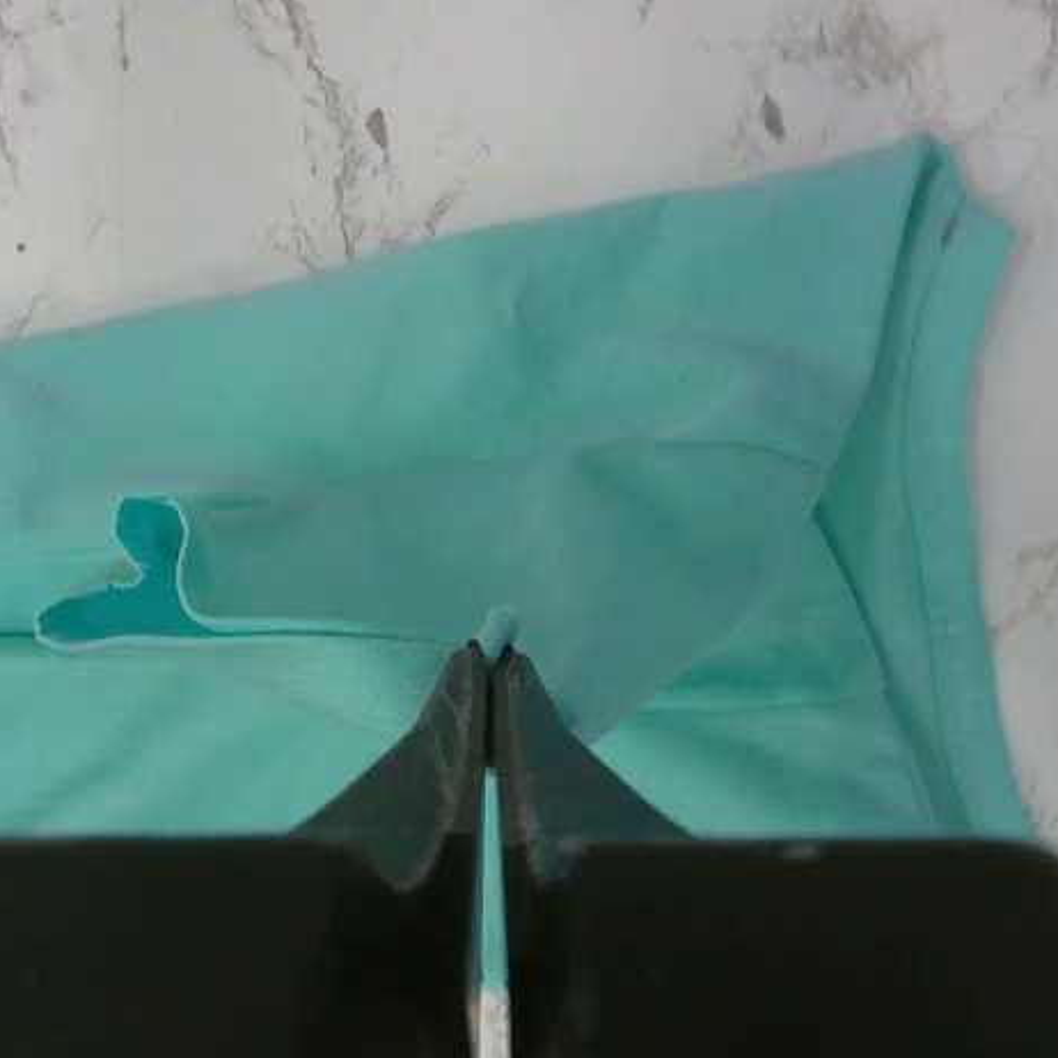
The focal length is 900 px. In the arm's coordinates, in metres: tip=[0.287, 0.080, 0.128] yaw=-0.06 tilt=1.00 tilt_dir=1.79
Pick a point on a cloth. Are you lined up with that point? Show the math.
Cloth: at (328, 433)
Where the gripper would land if it went straight down: (657, 651)
Error right in the image ≈ -0.105 m
Error up in the image ≈ 0.071 m
Image right, in the arm's axes = (cos(yaw), sin(yaw)) = (cos(-0.06), sin(-0.06)) = (0.998, -0.060)
Image up, in the arm's axes = (-sin(yaw), cos(yaw)) = (0.060, 0.998)
Move = error right × image right + error up × image up = -0.105 × (0.998, -0.060) + 0.071 × (0.060, 0.998) = (-0.101, 0.077) m
Goal = tip + move = (0.287, 0.080) + (-0.101, 0.077) = (0.186, 0.157) m
Distance to move = √((-0.101)² + 0.077²) = 0.127 m
Lined up (within 0.02 m)? 0.127 ≥ 0.02, so no
